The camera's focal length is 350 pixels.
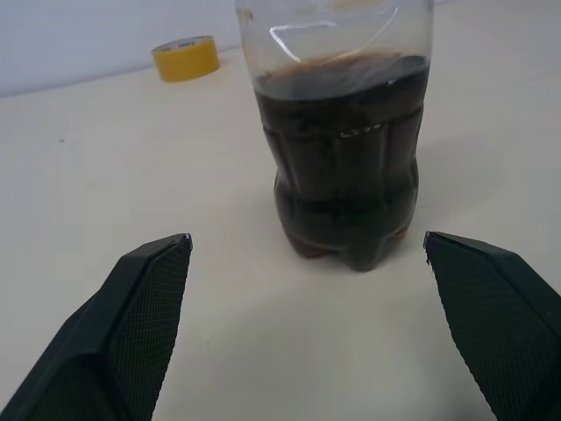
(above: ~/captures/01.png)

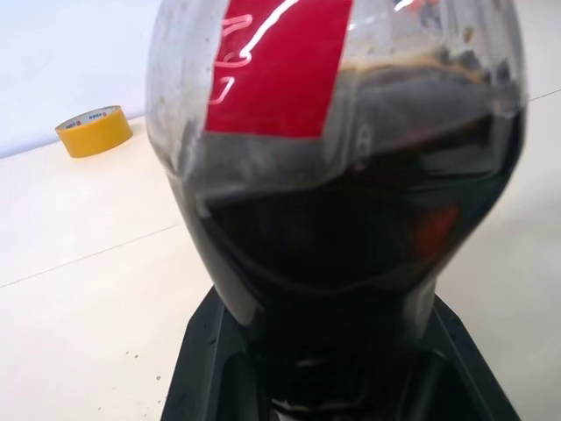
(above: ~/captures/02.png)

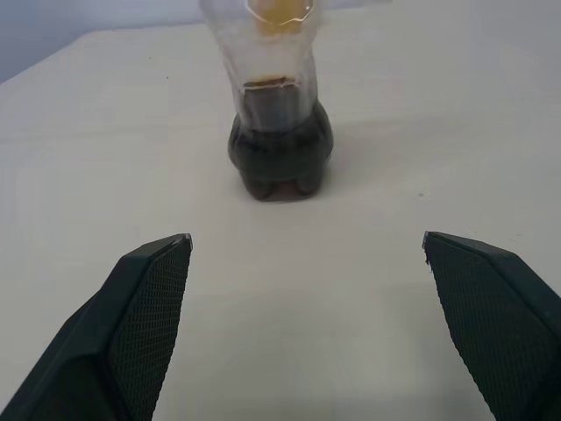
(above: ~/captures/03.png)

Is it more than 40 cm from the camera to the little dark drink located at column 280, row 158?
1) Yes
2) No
2)
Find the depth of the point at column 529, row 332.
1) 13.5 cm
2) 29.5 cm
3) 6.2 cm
3)
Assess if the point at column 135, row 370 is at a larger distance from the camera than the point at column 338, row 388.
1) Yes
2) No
2)
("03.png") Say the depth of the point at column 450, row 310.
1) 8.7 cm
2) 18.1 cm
1)
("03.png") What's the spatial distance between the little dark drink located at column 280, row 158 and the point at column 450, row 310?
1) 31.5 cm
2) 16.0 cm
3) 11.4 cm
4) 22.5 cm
3)
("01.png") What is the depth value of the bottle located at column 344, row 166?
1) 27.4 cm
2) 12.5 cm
2)
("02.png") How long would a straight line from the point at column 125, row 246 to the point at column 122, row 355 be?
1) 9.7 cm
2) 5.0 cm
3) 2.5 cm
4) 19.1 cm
1)
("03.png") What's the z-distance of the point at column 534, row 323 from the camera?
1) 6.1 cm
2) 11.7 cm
1)
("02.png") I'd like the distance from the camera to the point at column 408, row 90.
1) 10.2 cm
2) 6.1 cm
1)
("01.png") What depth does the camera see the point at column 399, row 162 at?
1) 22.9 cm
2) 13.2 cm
2)
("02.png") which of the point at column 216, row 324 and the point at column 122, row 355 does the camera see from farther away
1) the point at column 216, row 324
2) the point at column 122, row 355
2)
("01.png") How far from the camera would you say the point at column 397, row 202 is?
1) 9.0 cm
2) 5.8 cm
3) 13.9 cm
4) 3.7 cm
3)
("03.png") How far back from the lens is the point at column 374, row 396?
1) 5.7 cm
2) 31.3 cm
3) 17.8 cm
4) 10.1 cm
4)
